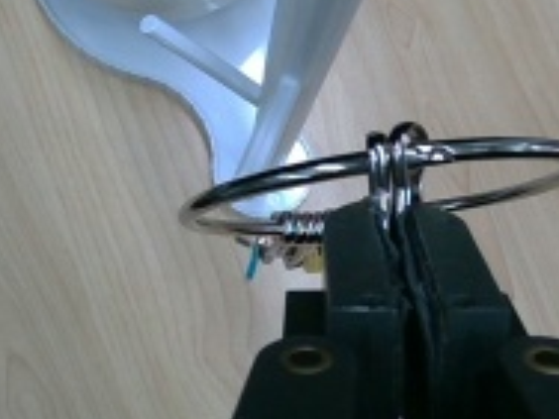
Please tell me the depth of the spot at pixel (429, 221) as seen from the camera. around 0.103 metres
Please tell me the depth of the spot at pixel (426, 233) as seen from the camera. around 0.097 metres
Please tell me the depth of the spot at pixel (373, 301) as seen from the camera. around 0.081 metres
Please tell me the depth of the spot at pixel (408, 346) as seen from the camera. around 0.089 metres
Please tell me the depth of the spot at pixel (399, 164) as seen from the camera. around 0.117 metres
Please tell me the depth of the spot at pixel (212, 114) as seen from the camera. around 0.371 metres
